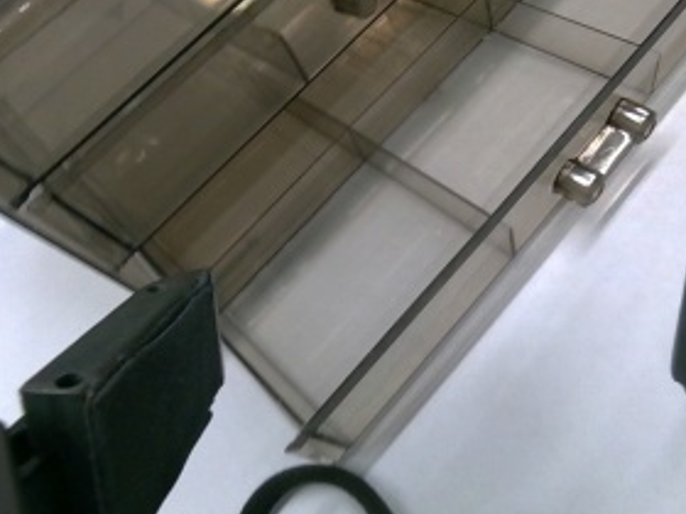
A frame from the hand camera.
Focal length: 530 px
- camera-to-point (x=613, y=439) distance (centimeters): 12.4
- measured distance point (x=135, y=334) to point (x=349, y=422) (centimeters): 8.5
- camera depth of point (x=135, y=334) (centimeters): 7.3
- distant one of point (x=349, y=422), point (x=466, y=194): point (x=466, y=194)
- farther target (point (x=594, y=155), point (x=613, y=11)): point (x=613, y=11)
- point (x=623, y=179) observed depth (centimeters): 15.4
